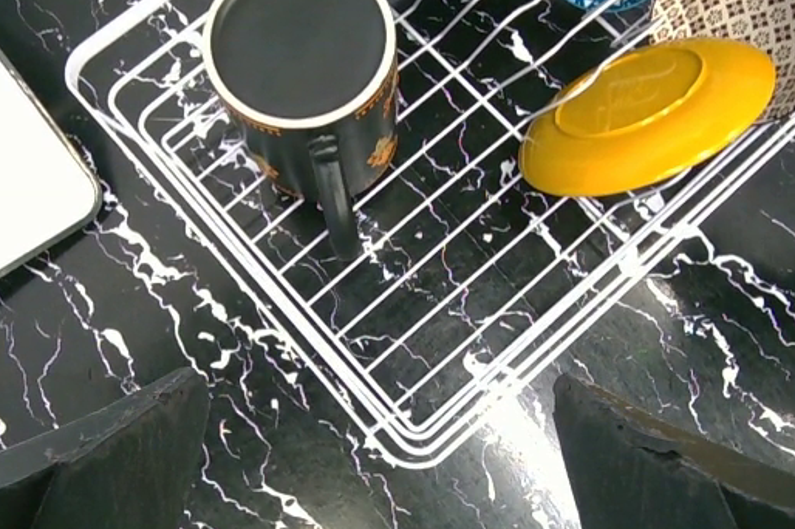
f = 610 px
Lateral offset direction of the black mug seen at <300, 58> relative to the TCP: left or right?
left
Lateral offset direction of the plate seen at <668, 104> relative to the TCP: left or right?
right
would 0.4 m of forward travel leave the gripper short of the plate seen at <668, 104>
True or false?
false
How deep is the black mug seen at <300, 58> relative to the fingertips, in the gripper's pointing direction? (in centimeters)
approx. 22.0 cm
